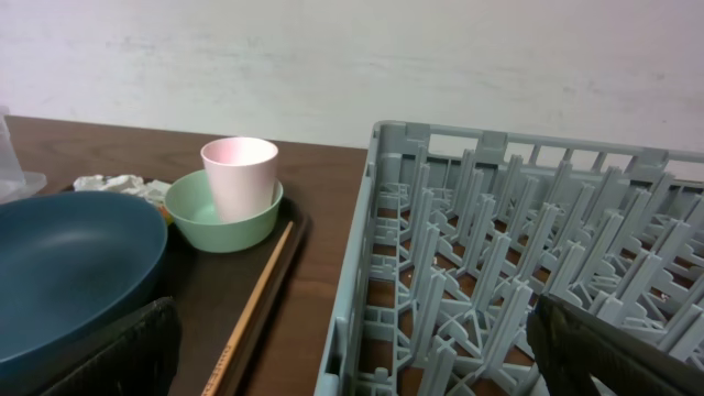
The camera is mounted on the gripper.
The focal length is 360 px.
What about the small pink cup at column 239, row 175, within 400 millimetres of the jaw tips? Yes
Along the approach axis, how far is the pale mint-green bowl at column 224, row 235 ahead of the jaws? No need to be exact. About 219 millimetres, forward only.
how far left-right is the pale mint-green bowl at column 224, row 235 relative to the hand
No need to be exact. My estimate is 119 millimetres left.
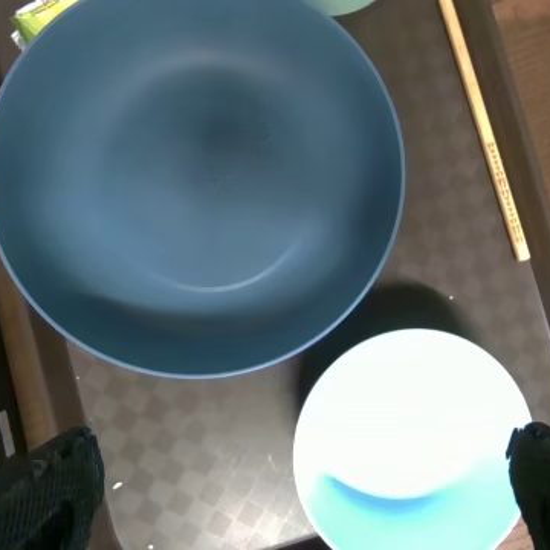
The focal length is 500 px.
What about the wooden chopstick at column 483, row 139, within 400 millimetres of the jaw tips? Yes
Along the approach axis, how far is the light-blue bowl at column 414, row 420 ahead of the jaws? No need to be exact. About 146 millimetres, forward only.
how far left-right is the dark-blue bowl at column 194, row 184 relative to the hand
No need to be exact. My estimate is 62 millimetres left.
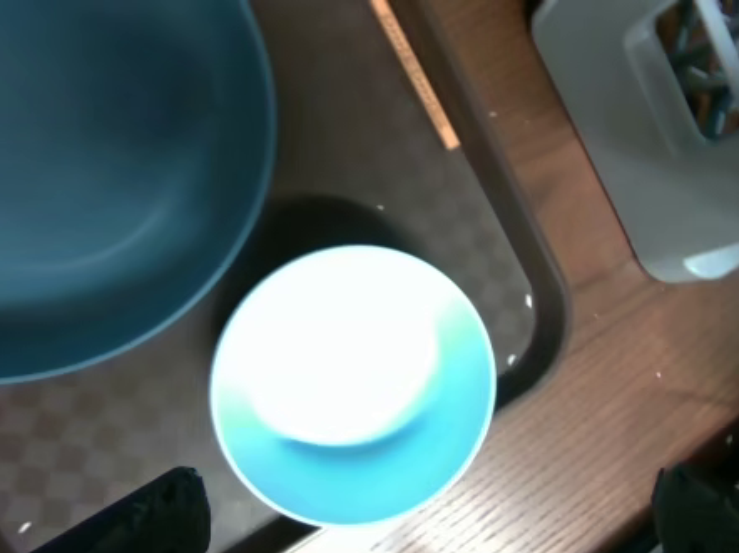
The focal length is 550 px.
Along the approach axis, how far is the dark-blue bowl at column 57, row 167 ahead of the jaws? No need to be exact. About 165 millimetres, forward only.
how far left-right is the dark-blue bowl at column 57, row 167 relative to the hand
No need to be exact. My estimate is 162 millimetres left.
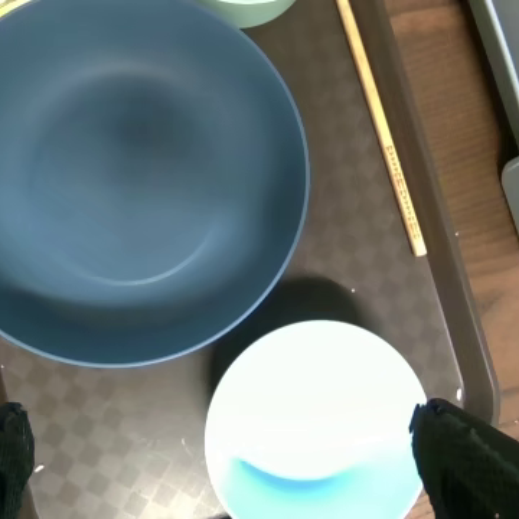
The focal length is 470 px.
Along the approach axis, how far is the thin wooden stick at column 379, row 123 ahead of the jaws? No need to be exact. About 238 millimetres, forward only.
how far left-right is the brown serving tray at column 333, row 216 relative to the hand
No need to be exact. My estimate is 72 millimetres right.
